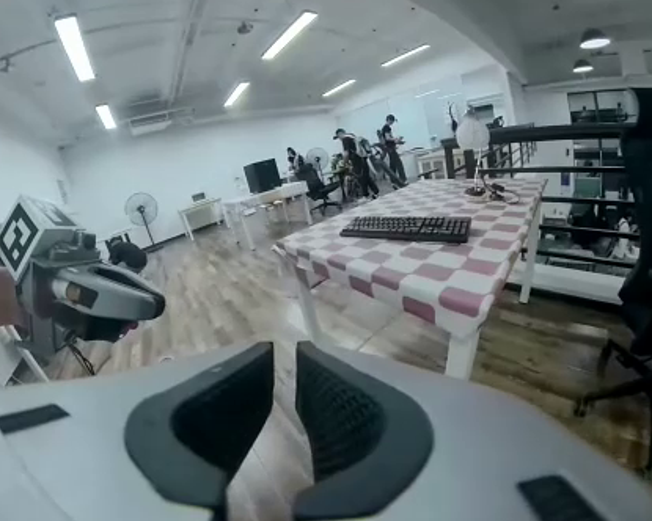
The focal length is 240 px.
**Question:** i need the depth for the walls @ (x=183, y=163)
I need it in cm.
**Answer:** 502

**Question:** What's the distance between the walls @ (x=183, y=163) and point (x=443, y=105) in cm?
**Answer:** 683

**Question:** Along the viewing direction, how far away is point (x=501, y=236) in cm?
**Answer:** 64

